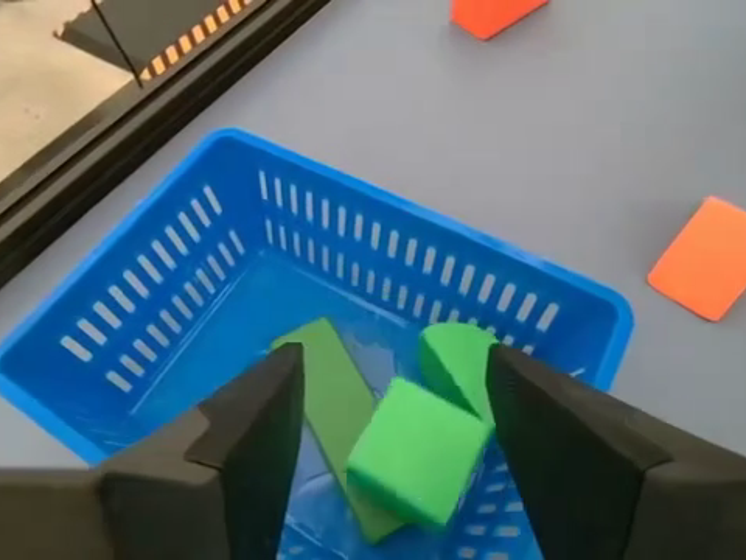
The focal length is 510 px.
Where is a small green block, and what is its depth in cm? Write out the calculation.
Location: (420, 444)
Edges: (367, 427), (467, 483)
Size in the image = sqrt((467 - 367)**2 + (483 - 427)**2) = 115 px
Real size ~ 3.1 cm
Depth = focal length * real size / size in the image = 510 * 3.1 / 115 = 13.7 cm
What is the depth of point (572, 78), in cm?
27.4
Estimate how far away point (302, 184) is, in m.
0.182
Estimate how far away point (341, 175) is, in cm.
17.3
